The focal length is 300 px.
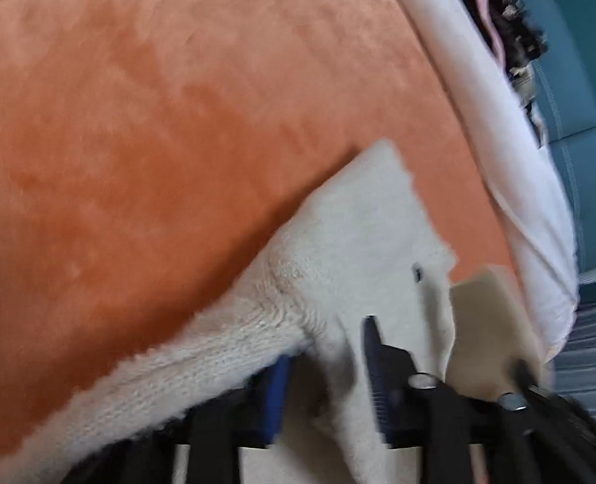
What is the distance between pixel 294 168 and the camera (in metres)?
0.19

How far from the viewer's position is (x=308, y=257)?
143mm

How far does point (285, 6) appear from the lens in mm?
207

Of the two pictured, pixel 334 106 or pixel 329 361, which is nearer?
pixel 329 361

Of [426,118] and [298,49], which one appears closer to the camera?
[298,49]

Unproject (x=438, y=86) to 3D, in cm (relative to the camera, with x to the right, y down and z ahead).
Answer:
(28.0, -32.1, 51.0)

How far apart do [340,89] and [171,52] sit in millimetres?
155

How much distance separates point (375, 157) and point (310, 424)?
19.0 cm

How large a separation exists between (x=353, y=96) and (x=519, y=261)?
815 mm

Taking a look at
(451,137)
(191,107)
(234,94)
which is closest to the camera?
(191,107)

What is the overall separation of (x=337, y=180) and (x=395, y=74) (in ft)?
0.86

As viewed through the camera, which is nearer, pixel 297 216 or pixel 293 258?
pixel 293 258

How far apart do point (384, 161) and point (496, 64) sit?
58.0 cm

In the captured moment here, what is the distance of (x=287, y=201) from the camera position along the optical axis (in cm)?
17.8

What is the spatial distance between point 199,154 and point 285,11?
0.17m

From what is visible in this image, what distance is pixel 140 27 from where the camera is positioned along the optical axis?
11.8 cm

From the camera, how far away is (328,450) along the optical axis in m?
0.15

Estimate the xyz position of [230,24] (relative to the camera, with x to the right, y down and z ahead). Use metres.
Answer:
(-0.050, -0.147, 0.163)

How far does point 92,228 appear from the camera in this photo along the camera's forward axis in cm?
10.1

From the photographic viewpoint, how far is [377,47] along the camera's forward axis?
32.5 centimetres

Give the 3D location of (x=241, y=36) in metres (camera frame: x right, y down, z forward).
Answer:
(-0.042, -0.138, 0.169)

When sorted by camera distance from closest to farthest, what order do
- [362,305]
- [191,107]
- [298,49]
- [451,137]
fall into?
[191,107]
[362,305]
[298,49]
[451,137]

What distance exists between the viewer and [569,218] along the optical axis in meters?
0.87
